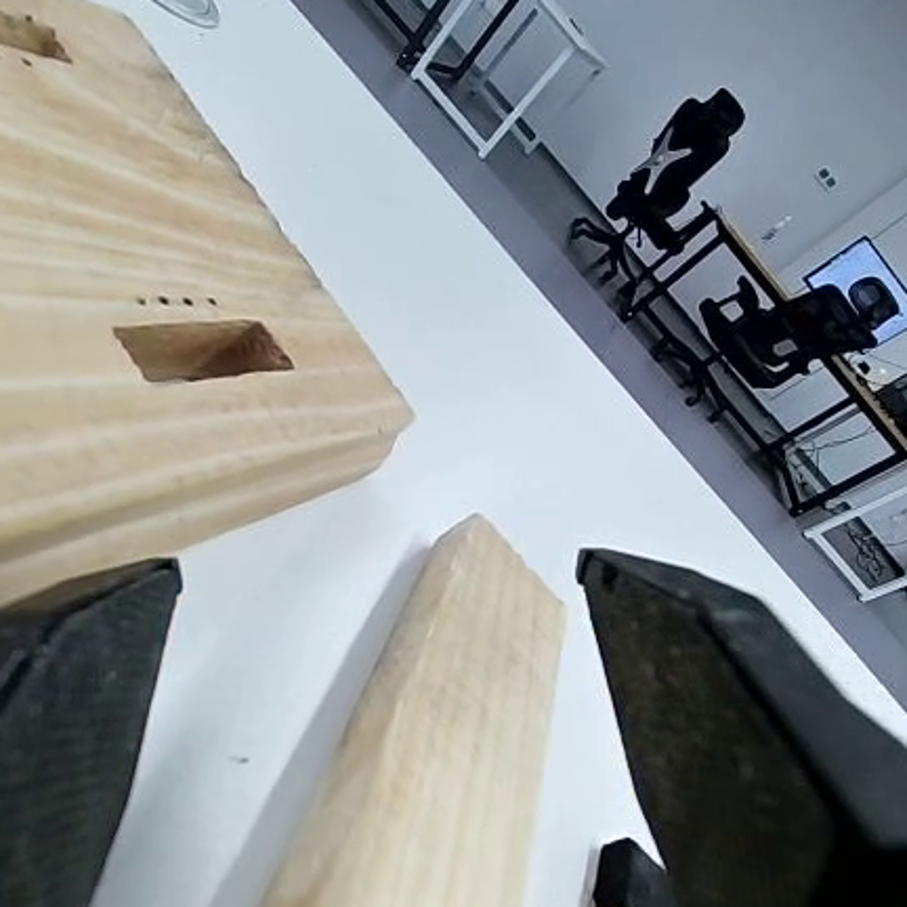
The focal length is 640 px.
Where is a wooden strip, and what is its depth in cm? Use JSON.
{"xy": [406, 859], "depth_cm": 11.0}
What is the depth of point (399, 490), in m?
0.21
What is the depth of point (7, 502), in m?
0.09
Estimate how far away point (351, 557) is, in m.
0.17
